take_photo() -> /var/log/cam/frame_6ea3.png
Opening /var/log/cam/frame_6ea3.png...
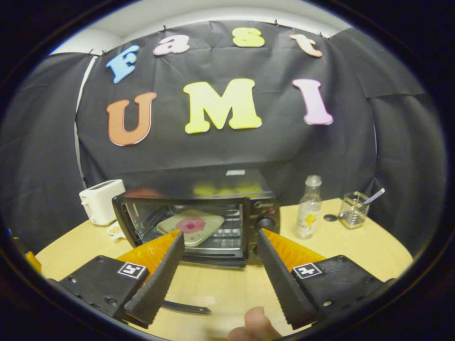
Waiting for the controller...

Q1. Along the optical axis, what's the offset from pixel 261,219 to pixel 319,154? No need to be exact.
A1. Approximately 15 inches.

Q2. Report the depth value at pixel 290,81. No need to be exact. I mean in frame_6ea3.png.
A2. Approximately 24 inches.

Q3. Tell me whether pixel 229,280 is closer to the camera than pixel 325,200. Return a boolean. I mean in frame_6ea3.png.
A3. True

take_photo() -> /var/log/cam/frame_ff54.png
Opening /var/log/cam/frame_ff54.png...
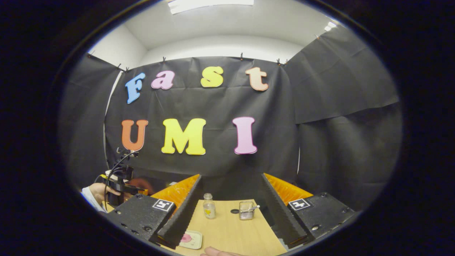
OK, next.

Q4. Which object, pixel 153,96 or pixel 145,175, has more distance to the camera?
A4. Pixel 153,96.

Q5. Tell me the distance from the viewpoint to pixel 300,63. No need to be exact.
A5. I'd say 27 inches.

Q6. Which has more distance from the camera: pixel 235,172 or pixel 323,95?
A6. That would be pixel 235,172.

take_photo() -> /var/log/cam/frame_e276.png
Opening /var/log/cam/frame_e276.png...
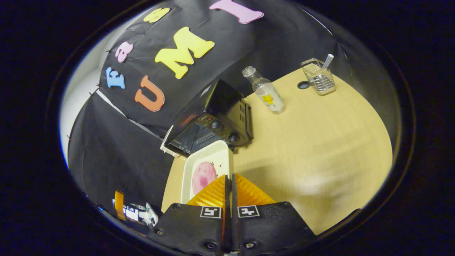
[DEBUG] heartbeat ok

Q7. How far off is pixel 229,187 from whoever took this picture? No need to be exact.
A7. Depth: 5 inches.

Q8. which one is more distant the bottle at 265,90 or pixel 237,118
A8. Farther: pixel 237,118

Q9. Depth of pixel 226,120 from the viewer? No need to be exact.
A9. Looks like 12 inches.

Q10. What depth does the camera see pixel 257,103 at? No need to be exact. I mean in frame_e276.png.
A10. I'd say 19 inches.

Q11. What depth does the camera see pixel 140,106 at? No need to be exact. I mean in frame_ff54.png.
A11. Its depth is about 31 inches.

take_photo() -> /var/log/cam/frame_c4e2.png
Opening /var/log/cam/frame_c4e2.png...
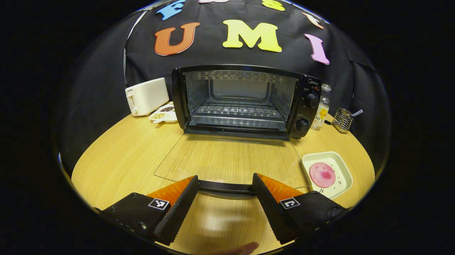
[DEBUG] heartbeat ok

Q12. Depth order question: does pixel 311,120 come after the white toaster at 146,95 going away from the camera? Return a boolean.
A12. False

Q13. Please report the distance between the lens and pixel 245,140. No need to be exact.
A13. Roughly 11 inches.

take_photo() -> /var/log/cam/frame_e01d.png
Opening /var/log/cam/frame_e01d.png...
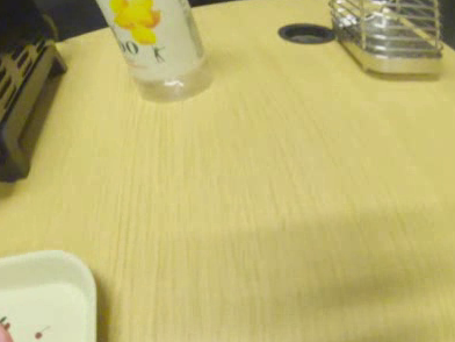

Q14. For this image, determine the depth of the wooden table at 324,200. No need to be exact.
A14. Roughly 8 inches.

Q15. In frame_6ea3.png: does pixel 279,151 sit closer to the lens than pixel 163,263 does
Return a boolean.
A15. False

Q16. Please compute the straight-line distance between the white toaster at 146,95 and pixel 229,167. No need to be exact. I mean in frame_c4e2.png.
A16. ~18 inches

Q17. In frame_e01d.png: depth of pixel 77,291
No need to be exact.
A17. The depth is 6 inches.

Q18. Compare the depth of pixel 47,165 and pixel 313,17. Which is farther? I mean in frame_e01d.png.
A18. Farther: pixel 313,17

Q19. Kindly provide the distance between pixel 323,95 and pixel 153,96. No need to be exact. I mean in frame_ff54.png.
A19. Estimated: 51 inches.

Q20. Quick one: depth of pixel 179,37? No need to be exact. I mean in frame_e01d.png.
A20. Estimated at 10 inches.

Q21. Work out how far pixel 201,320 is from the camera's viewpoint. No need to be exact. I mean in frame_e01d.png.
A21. Somewhere near 6 inches.

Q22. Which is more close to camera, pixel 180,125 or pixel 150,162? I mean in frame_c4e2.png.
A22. Pixel 150,162, by the look of it.

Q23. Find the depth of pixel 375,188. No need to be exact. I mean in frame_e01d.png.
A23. I'd say 8 inches.

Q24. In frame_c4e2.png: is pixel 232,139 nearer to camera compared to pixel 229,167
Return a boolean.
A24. False

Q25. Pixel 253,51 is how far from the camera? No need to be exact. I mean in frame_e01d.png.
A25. Maybe 13 inches.

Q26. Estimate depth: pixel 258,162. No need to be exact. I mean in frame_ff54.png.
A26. Its depth is about 31 inches.

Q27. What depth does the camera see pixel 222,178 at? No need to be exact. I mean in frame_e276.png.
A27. About 5 inches.

